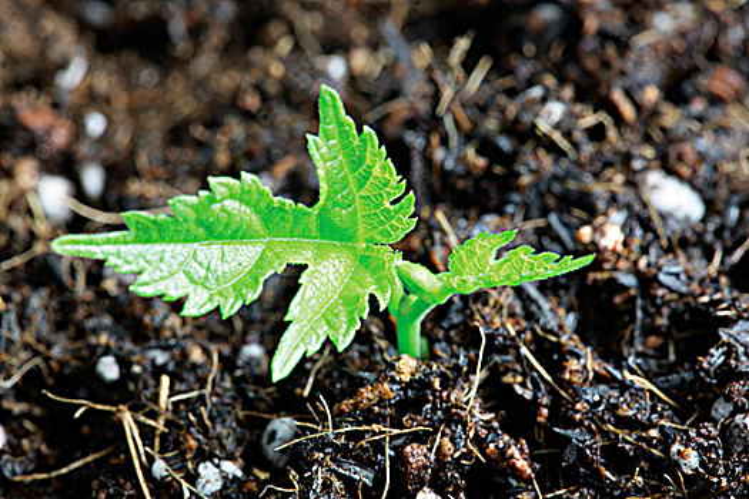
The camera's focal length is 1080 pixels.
length of the twig in soil located at (x=355, y=429)	1.1 centimeters
the young plant long side	3.6 centimeters
